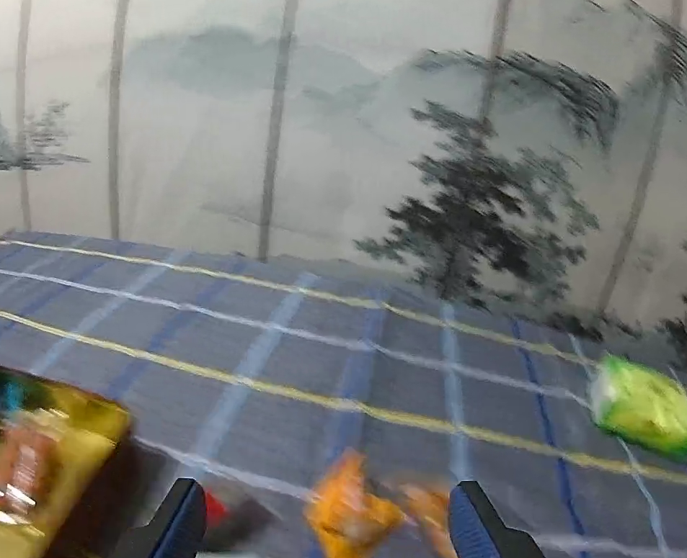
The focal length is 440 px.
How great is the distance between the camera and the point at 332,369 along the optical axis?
17.27 inches

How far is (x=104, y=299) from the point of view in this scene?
1.642 feet

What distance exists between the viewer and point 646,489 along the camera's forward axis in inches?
12.89

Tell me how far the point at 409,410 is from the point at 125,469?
25.4 cm

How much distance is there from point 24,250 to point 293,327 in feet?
1.691

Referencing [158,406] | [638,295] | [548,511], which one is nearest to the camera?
[548,511]

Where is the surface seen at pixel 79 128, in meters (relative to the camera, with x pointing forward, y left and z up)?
(1.160, 0.800, 0.514)

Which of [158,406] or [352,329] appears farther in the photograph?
[352,329]

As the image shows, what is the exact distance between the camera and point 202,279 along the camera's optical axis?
59.0cm

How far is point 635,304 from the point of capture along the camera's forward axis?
44.04 inches

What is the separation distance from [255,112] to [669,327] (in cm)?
134.9

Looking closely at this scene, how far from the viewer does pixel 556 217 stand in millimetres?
1054

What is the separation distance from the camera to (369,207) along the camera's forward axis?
3.661 ft

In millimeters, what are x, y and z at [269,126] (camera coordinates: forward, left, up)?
(1082, 181, 397)

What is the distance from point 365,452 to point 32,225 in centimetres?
157.6

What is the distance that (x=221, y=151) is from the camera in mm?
1125

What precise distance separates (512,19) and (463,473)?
100.7 cm

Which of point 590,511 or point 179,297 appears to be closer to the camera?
point 590,511

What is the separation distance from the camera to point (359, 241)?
115.2cm

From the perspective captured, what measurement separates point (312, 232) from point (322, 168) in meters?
0.175

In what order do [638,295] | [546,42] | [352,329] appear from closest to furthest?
[352,329], [546,42], [638,295]

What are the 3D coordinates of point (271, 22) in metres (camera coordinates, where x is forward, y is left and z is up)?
(0.978, 0.168, 0.659)

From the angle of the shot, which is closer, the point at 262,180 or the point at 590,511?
the point at 590,511
